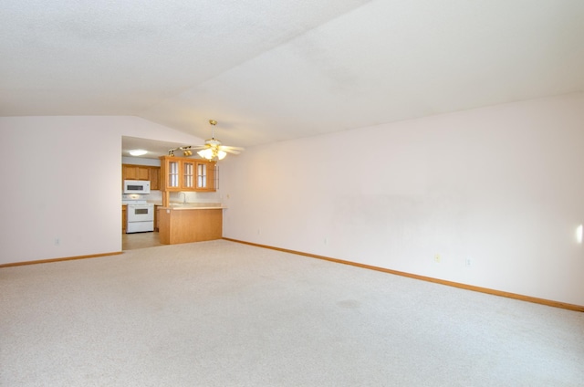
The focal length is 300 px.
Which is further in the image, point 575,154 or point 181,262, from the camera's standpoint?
point 181,262

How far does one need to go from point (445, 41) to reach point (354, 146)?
2.65 m

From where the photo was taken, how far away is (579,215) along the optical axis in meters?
3.35

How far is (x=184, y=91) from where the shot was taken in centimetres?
462

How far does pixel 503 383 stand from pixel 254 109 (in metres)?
4.52

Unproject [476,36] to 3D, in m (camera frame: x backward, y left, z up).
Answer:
(-2.62, -1.62, 1.38)

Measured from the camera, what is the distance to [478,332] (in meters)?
2.74

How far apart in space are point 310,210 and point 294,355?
3.83 metres

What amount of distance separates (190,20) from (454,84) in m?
2.92

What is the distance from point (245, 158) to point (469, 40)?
556cm

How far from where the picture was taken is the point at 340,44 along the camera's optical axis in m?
2.96

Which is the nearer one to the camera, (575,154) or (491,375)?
(491,375)

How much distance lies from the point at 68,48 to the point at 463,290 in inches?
205

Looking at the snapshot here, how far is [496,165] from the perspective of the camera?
3.84m

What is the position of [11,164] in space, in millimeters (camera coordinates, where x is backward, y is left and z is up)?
(-5039, 4730, 485)

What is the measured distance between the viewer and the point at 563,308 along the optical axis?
11.1 ft

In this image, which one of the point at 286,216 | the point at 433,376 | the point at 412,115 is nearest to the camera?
the point at 433,376

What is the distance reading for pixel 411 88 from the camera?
3.69 meters

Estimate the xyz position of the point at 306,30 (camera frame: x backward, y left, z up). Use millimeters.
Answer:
(-2809, -133, 1530)

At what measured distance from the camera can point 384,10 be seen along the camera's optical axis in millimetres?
2432

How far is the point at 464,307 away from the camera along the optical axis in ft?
11.1

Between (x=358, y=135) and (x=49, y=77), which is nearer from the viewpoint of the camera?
(x=49, y=77)

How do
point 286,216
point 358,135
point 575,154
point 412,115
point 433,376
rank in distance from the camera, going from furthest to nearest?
point 286,216 → point 358,135 → point 412,115 → point 575,154 → point 433,376
